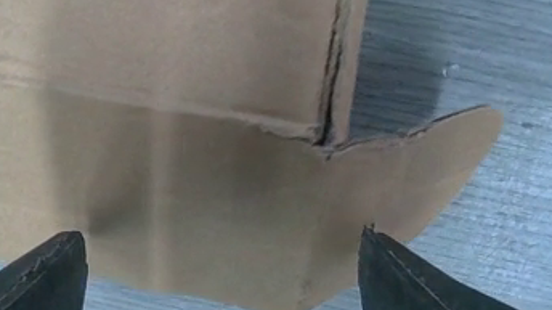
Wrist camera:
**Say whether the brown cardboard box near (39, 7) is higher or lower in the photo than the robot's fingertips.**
In the photo, the brown cardboard box near (39, 7) appears higher than the robot's fingertips.

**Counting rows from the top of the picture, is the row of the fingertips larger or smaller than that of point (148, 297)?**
The row number is smaller for the fingertips.

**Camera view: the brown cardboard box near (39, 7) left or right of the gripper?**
Left for the brown cardboard box near (39, 7).

